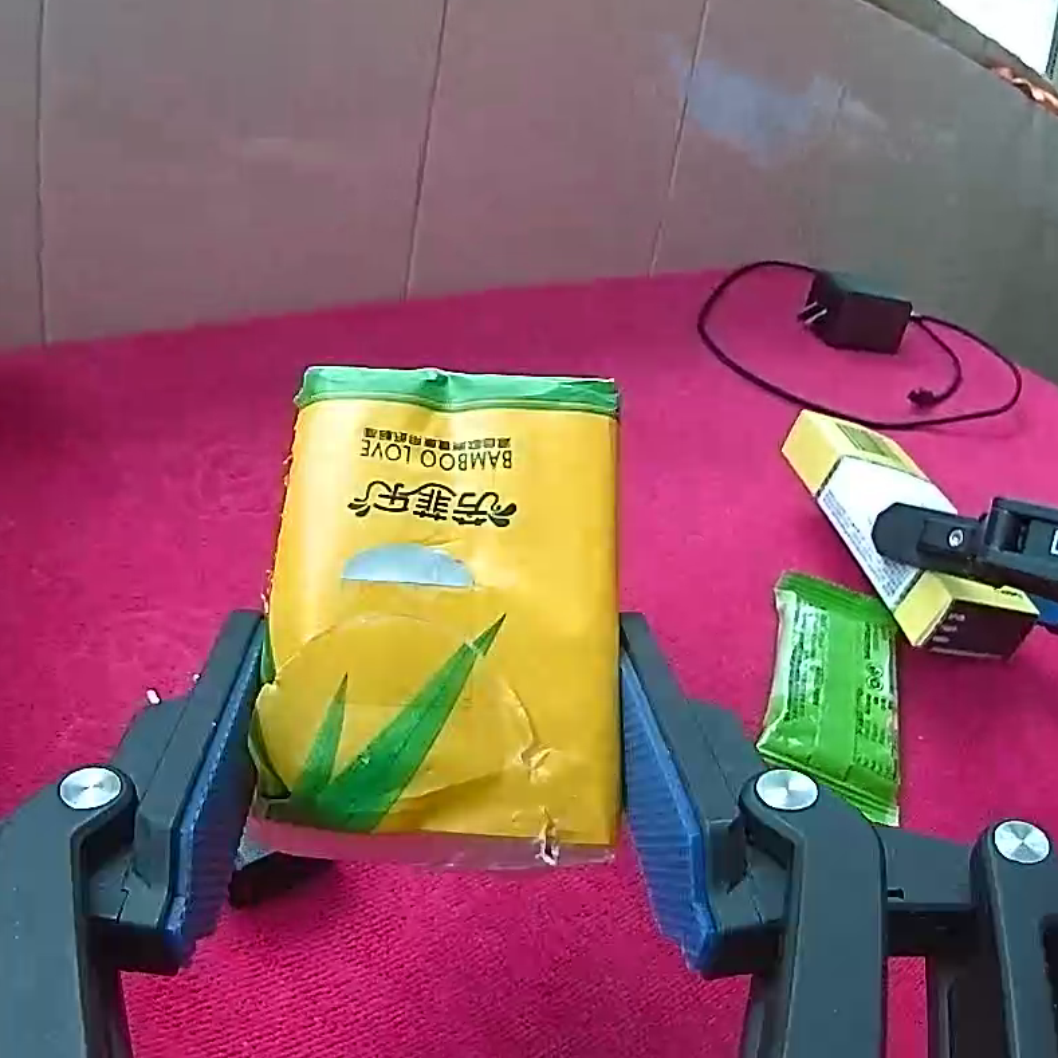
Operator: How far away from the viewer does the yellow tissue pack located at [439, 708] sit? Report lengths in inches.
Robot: 4 inches
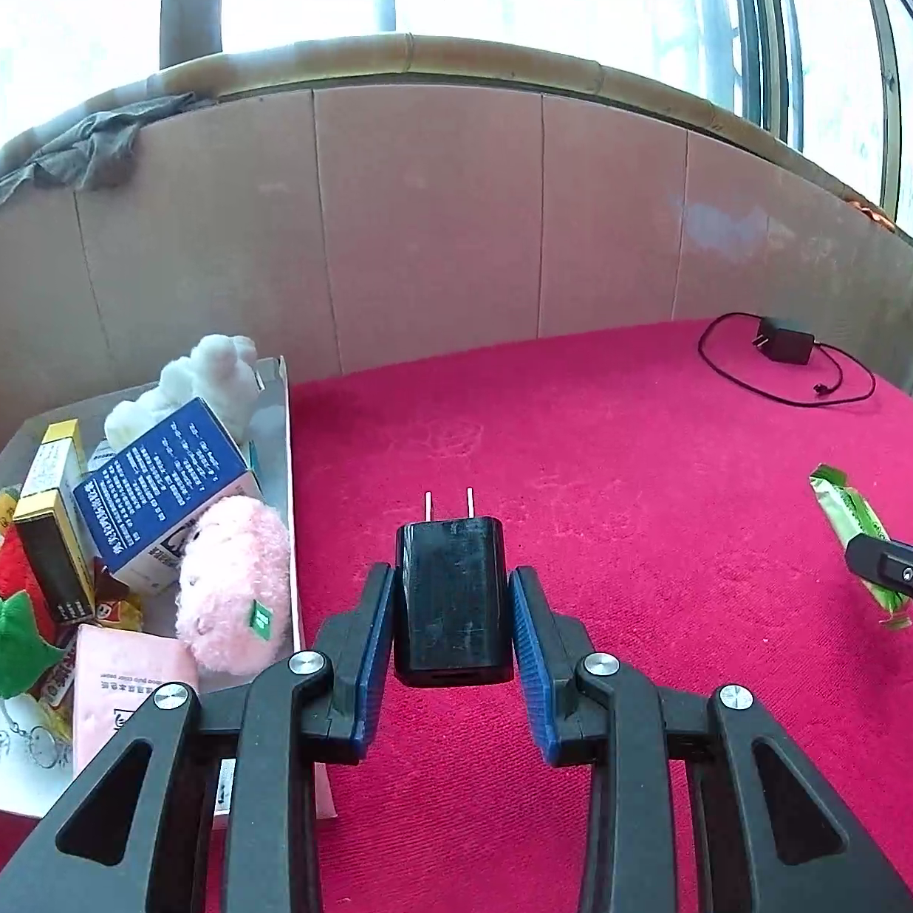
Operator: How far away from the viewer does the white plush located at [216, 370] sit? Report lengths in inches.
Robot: 9 inches
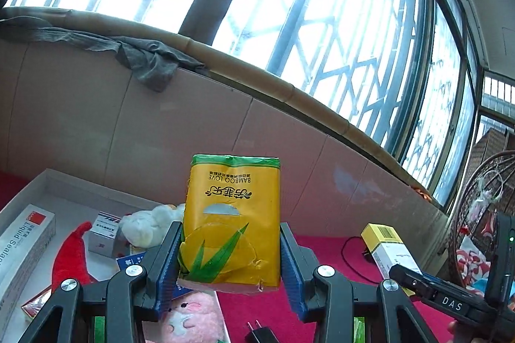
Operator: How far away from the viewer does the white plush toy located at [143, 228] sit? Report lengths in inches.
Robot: 8 inches
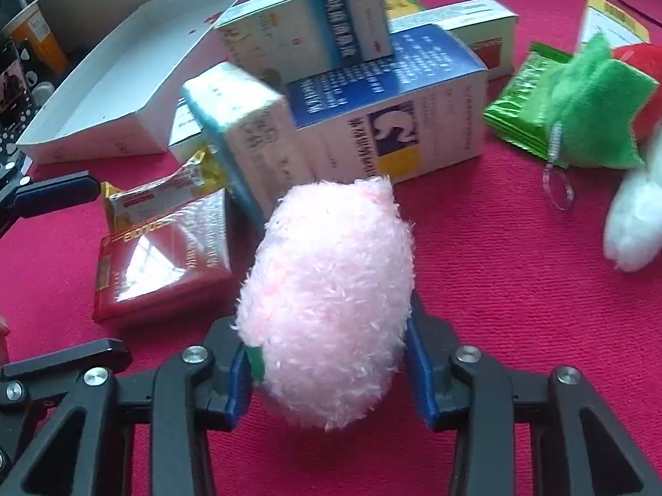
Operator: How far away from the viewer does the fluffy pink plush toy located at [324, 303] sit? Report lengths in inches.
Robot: 3 inches
